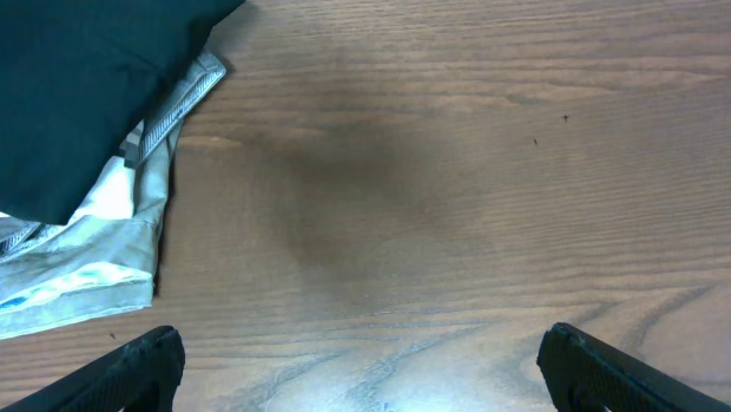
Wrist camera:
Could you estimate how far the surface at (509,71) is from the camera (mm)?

355 mm

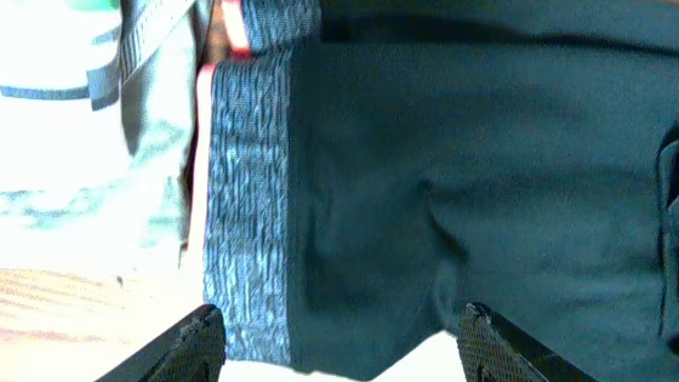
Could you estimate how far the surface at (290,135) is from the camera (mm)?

169 mm

